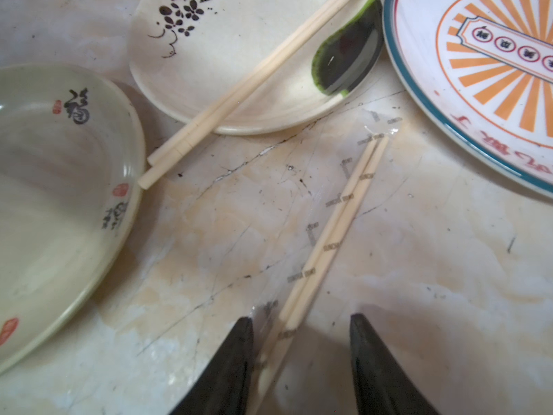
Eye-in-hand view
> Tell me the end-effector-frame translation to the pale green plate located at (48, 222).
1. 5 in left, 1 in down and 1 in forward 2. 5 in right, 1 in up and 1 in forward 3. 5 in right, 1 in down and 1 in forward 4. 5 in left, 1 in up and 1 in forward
4
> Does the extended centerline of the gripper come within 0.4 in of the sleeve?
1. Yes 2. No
2
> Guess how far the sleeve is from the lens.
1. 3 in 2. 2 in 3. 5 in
3
